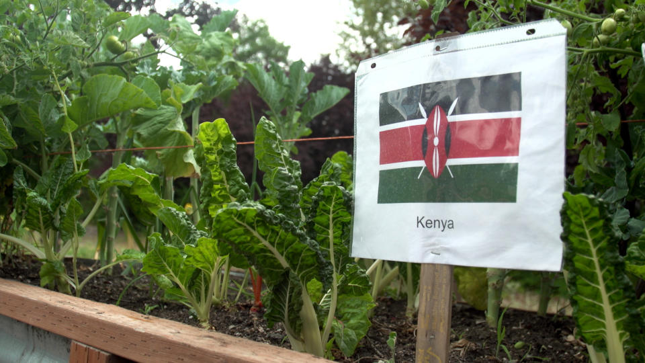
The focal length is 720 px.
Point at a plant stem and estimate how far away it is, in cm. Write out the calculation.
Position in the image: (113, 201)
Edge pixels: (105, 264), (119, 119)
Size in pixels = √((119 − 105)² + (264 − 119)²) = 146 px
Actual size ≈ 29.4 cm
Distance = focal length × actual size / size in pixels = 720 × 29.4 / 146 = 145.0 cm
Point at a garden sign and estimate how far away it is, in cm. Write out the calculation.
Position in the image: (463, 150)
Edge pixels: (422, 261), (507, 27)
Size in pixels = √((507 − 422)² + (261 − 27)²) = 249 px
Actual size ≈ 27.5 cm
Distance = focal length × actual size / size in pixels = 720 × 27.5 / 249 = 79.5 cm
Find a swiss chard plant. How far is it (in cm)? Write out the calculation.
Position in the image: (289, 238)
Edge pixels: (221, 119), (352, 351)
Size in pixels = √((352 − 221)² + (351 − 119)²) = 266 px
Actual size ≈ 33.4 cm
Distance = focal length × actual size / size in pixels = 720 × 33.4 / 266 = 90.4 cm
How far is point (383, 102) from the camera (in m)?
0.896
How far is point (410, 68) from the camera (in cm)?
86.4
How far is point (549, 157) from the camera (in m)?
0.752
